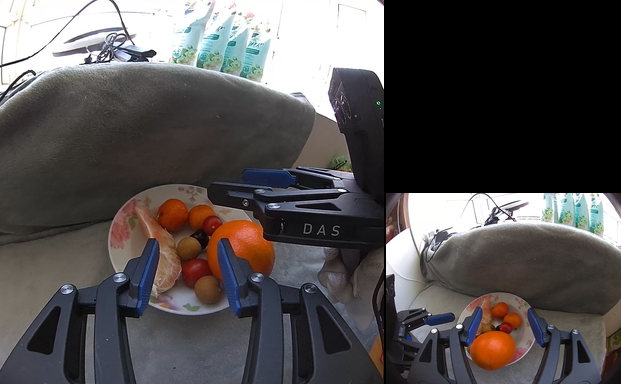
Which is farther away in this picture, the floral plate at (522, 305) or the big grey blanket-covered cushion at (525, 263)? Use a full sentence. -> When the floral plate at (522, 305) and the big grey blanket-covered cushion at (525, 263) are compared by camera distance, the farther is the floral plate.
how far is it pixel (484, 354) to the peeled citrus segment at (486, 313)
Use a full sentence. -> The real-world distance between pixel (484, 354) and the peeled citrus segment at (486, 313) is approximately 11.2 cm.
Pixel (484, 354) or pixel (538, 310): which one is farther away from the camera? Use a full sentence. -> Of pixel (484, 354) and pixel (538, 310), the one farther from the camera is pixel (538, 310).
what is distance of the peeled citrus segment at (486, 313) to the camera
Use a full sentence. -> Along the camera's viewing axis, the peeled citrus segment at (486, 313) is 19.8 cm out.
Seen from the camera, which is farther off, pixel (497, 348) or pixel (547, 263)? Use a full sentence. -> Comparing pixel (497, 348) with pixel (547, 263), the object at greater depth is pixel (547, 263).
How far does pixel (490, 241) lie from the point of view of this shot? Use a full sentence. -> The z-distance from the camera to pixel (490, 241) is 13.9 cm.
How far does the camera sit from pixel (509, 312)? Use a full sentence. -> The range from the camera to pixel (509, 312) is 21.5 cm.
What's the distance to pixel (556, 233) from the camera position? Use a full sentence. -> Pixel (556, 233) lies at roughly 9.6 cm from the camera.
